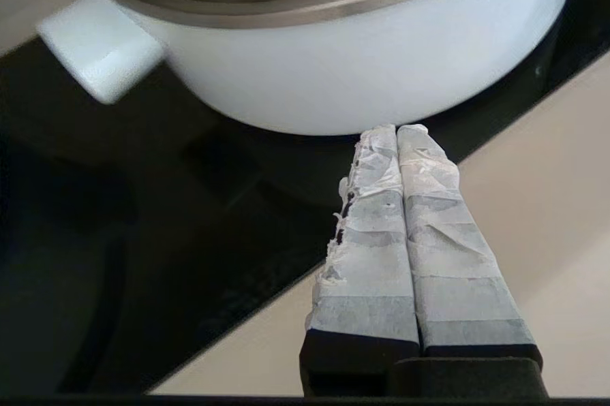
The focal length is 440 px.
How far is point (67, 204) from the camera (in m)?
0.306
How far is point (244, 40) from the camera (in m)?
0.206
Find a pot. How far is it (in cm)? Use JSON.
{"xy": [332, 23], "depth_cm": 19.5}
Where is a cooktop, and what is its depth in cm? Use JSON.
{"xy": [163, 224], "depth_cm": 28.7}
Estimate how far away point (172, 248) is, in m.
0.278
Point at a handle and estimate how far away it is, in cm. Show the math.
Position in the image: (108, 52)
Opposite edges: (67, 7), (137, 82)
Size in pixels = √((137 − 67)² + (82 − 7)²) = 103 px
Physical size ≈ 5.8 cm
Distance = focal length × physical size ÷ size in pixels = 440 × 5.8 ÷ 103 = 24.8 cm
